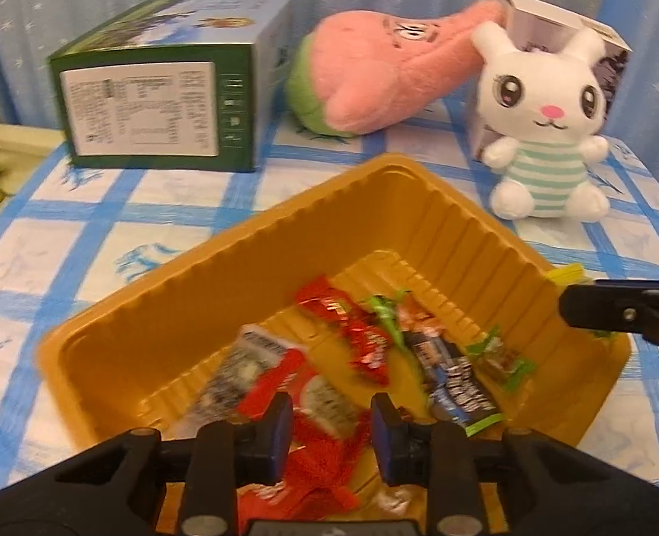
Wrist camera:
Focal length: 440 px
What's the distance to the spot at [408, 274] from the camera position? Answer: Roughly 32.0 cm.
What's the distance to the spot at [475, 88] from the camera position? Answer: Roughly 45.8 cm.
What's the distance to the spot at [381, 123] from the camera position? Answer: Roughly 43.5 cm.
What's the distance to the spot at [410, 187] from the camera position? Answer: Roughly 30.2 cm.
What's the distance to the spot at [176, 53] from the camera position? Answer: Roughly 31.6 cm.
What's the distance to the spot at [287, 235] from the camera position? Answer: Roughly 26.6 cm.
